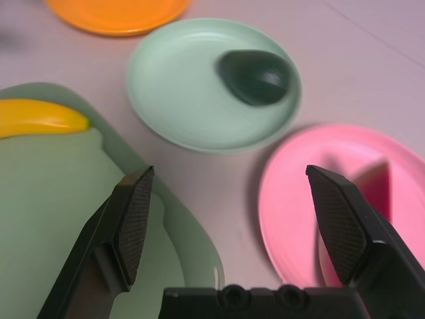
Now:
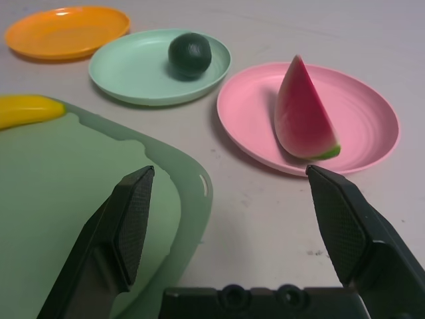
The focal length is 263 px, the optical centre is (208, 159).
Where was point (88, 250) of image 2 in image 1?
on the gripper
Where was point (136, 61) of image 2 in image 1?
[185, 63]
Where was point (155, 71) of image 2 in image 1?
[202, 86]
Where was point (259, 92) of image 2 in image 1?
[318, 160]
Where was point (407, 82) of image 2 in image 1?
out of view
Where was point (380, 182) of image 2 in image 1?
out of view
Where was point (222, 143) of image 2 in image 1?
[252, 227]
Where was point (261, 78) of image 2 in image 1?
[328, 140]
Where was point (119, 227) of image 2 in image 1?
on the gripper
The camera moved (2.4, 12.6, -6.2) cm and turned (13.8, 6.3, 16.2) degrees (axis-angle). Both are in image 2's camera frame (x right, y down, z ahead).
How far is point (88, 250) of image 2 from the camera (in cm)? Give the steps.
Match in image 1: it moves with the camera, so can't triangulate
Estimated depth ≈ 7.5 cm
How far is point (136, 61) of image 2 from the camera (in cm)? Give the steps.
Match in image 1: (185, 63)
Lens distortion: small
Without the rotation = (185, 63) rotated by (-13.8, -6.3, -16.2) degrees = (141, 142)
Shift in y = 142 − 61 = 81 px
Pixels from centre = 142 − 159 = -17 px
Depth = (focal length × move down − pixels from centre × move ahead) / shift = (263 × 12.6 − (-17) × (-6.2)) / 81 = (3313.8 − 105.4) / 81 = 3208.4 / 81 = 39.6 cm
